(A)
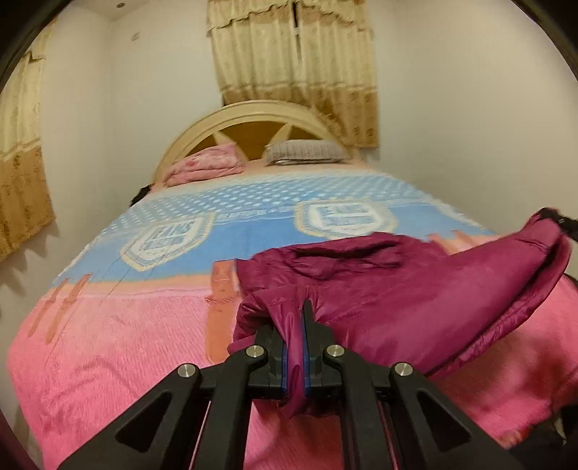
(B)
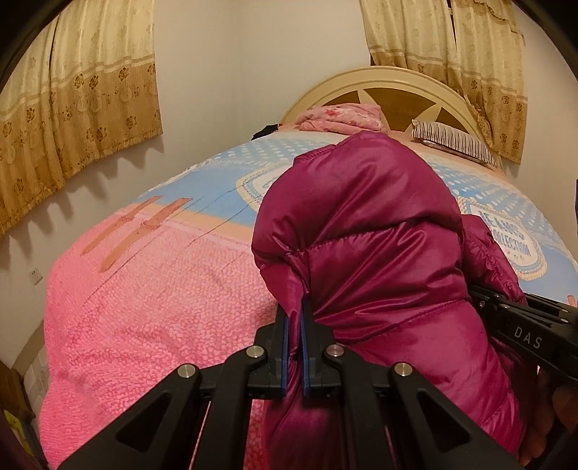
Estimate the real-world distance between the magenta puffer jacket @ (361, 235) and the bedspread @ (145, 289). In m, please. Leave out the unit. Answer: 0.30
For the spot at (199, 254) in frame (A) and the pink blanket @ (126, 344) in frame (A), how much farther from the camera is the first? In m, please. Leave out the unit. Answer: 0.26
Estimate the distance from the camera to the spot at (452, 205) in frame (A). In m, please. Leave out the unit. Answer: 1.51
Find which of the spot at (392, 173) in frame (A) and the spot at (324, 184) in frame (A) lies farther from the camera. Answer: spot at (392, 173) in frame (A)
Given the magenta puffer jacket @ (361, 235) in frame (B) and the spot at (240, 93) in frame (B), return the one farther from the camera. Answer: spot at (240, 93) in frame (B)
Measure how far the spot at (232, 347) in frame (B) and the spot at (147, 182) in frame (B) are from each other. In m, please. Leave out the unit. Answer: 1.51
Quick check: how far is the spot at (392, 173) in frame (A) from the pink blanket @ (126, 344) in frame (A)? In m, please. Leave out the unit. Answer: 2.38
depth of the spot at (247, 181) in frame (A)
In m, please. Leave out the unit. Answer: 1.18
